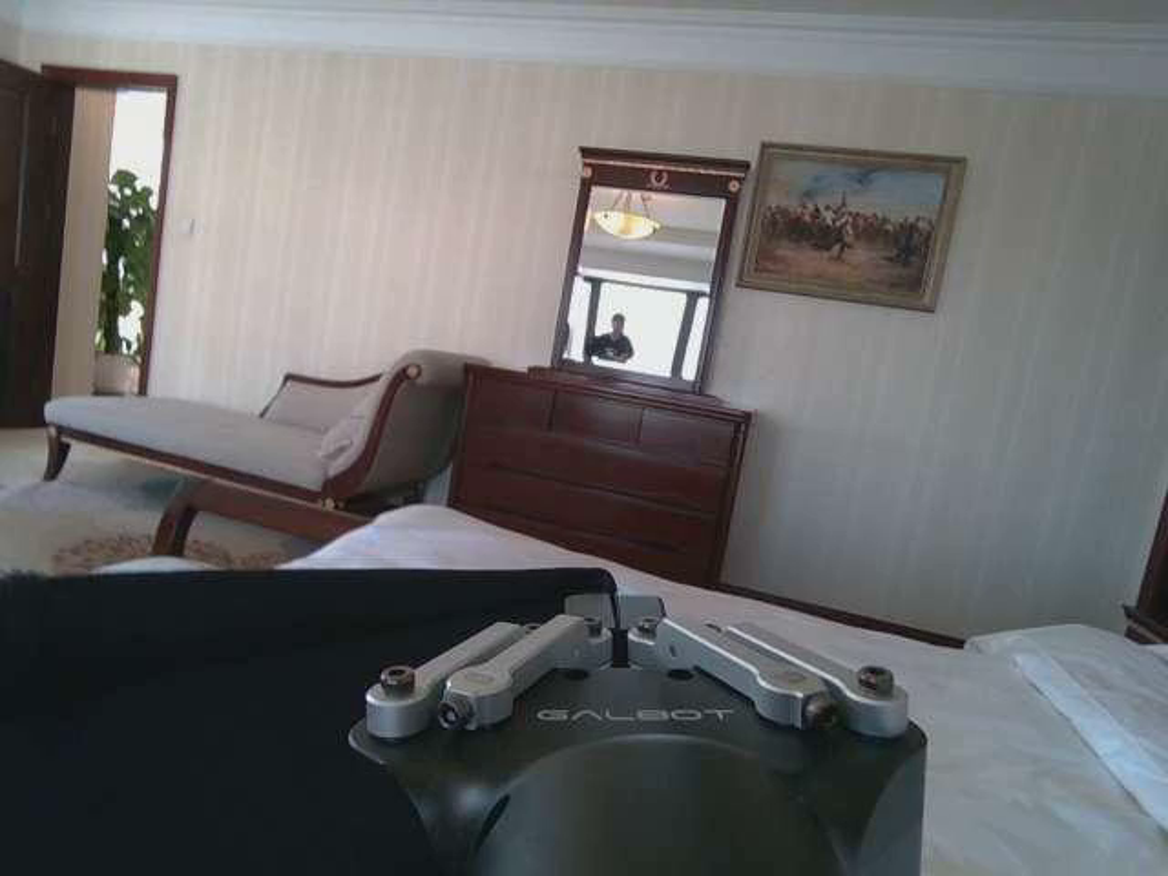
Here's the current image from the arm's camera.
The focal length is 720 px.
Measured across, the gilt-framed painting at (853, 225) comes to 0.8 metres.
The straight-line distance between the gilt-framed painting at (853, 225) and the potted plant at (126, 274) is 4.3 metres.
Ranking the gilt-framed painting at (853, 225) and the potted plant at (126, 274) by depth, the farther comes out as the potted plant.
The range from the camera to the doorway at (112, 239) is 4.6 metres.
